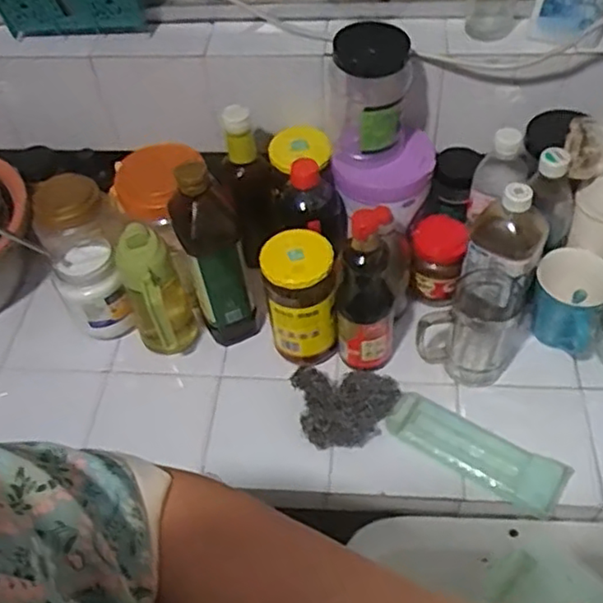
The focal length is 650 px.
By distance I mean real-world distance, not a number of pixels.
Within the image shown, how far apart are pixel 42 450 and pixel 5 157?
2.529 ft

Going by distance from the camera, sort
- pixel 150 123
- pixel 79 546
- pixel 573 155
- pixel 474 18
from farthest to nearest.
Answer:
1. pixel 150 123
2. pixel 474 18
3. pixel 573 155
4. pixel 79 546

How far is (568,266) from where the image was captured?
798 mm

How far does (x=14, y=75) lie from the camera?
0.870 m

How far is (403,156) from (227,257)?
24.8cm

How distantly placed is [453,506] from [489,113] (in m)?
0.487

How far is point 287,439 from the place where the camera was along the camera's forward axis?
79.0cm

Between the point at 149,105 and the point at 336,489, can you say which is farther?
the point at 149,105

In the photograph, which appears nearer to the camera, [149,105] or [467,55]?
[467,55]

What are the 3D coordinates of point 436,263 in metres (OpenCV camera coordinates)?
(0.173, -0.048, 0.838)

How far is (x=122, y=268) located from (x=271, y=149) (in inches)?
10.13

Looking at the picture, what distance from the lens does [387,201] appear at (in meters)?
0.821

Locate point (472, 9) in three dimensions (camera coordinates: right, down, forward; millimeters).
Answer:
(210, -358, 802)

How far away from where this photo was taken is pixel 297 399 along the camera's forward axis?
2.653 ft

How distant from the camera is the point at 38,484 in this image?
30.1cm

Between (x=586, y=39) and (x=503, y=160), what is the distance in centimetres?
16.3

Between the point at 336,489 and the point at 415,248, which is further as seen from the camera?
the point at 415,248

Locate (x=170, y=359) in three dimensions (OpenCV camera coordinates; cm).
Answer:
(-17.5, 7.7, 87.6)

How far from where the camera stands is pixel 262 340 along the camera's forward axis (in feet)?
2.860

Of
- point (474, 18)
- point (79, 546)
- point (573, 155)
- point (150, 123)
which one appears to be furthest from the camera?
point (150, 123)

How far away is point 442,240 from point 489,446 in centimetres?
25.8

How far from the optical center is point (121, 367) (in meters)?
0.881

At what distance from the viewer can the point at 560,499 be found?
72.1 cm
